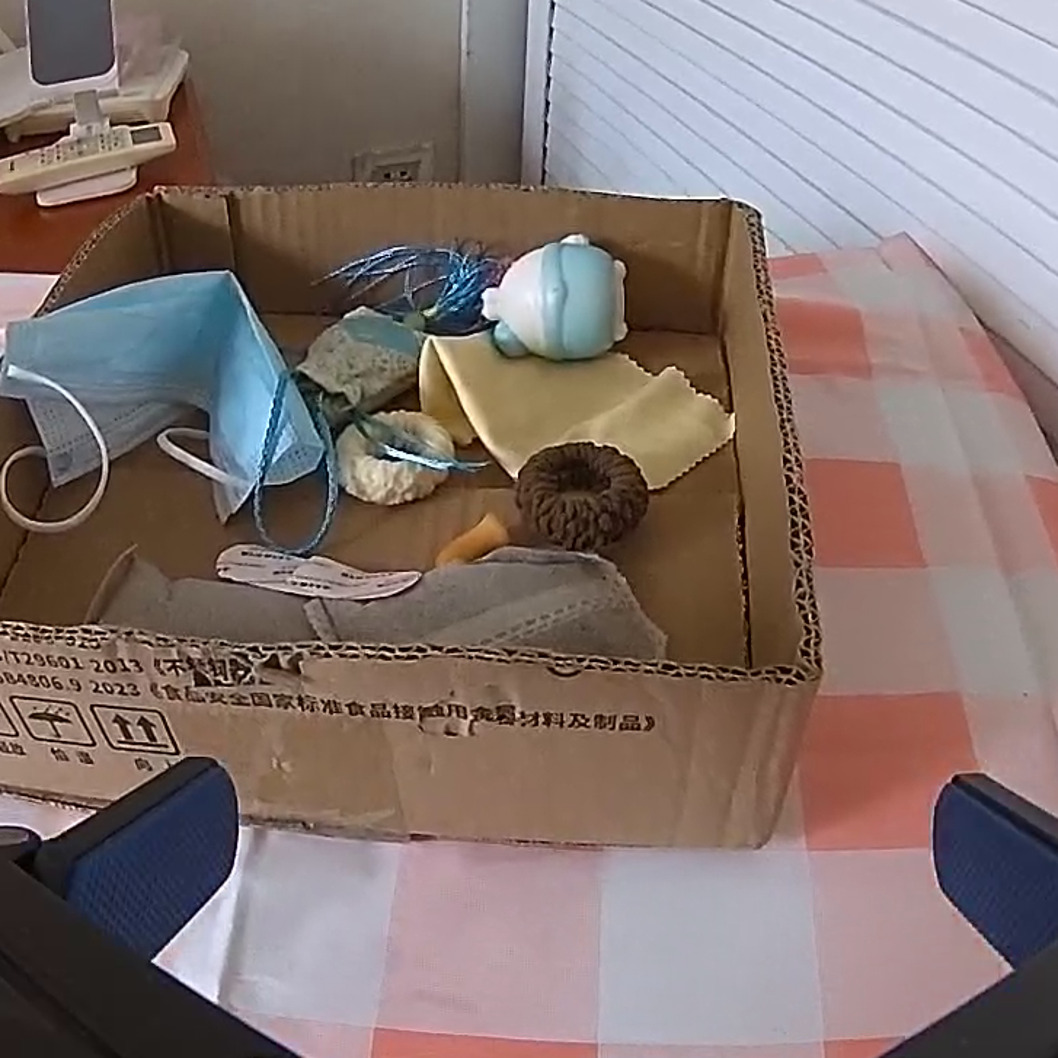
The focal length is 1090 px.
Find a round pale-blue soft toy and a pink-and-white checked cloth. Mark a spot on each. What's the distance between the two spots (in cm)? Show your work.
Round pale-blue soft toy: pixel (565, 299), depth ≈ 39.8 cm
Pink-and-white checked cloth: pixel (933, 546), depth ≈ 37.7 cm
Difference across the image ≈ 16.1 cm
Depth difference = 39.8 - 37.7 = 2.1 cm
Distance = sqrt(difference across the image^2 + depth difference^2) = sqrt(16.1^2 + 2.1^2) = 16.2 cm
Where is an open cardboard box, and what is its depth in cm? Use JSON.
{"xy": [366, 735], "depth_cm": 24.8}
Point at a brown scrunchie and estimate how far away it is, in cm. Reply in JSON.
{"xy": [579, 498], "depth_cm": 33.1}
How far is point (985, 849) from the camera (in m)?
0.116
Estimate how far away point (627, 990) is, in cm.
25.7
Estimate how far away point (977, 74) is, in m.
0.473
